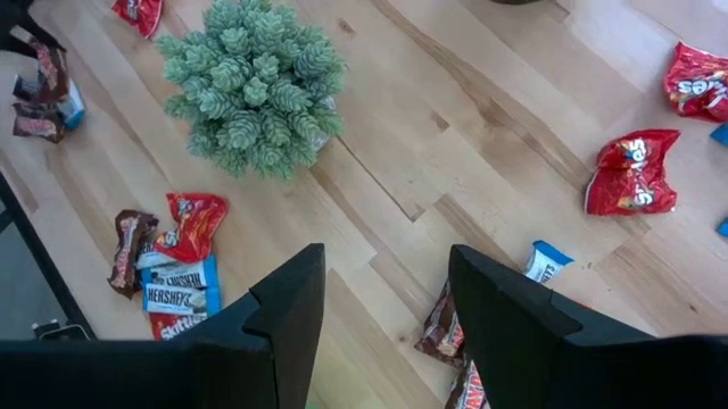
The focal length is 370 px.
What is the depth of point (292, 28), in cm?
28.4
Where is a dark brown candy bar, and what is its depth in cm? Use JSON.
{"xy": [134, 223], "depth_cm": 40.1}
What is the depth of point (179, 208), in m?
0.40
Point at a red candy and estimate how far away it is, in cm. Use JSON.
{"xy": [696, 81], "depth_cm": 28.6}
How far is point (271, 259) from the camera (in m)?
0.38
